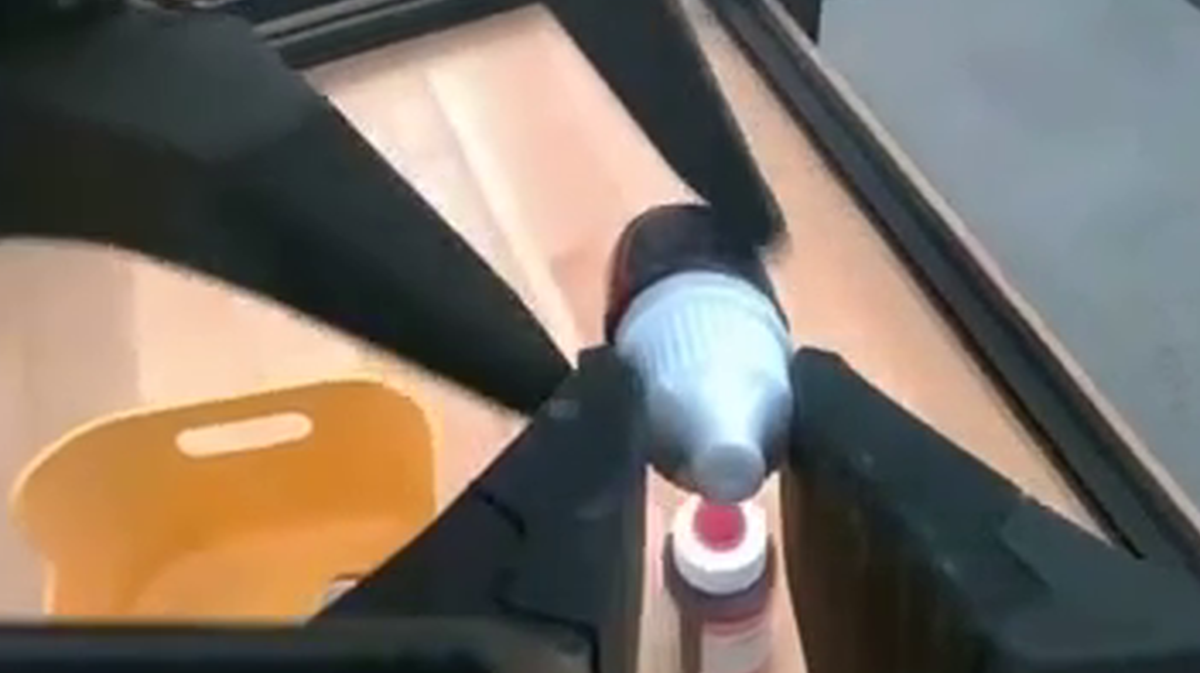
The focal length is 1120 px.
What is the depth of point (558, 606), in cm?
6.3
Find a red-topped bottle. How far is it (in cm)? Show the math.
Location: (712, 606)
Edges: (678, 601), (767, 601)
Size in pixels = 767 - 678 = 89 px
Actual size ≈ 2.6 cm
Depth = focal length * actual size / size in pixels = 1120 * 2.6 / 89 = 32.7 cm
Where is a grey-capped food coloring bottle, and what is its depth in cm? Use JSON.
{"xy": [702, 370], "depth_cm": 10.4}
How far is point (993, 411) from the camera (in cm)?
44.9
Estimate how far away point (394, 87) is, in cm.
62.0
